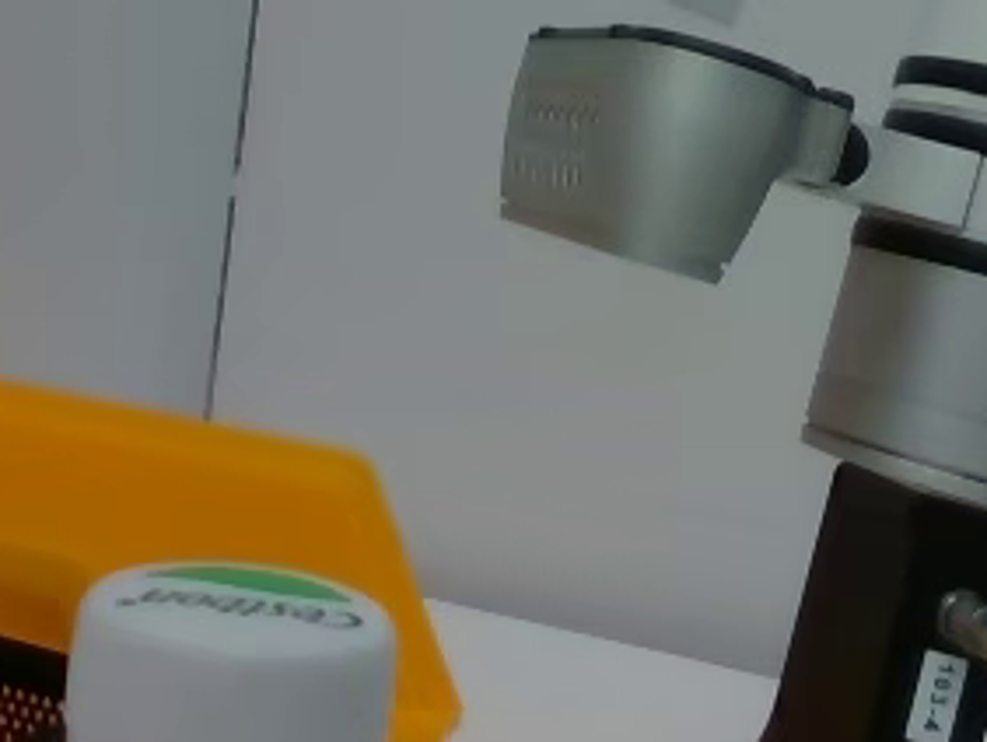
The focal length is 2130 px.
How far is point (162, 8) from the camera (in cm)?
85.5
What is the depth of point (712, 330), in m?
0.856
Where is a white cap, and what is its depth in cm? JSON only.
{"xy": [225, 659], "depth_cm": 19.8}
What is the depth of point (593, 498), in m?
0.869
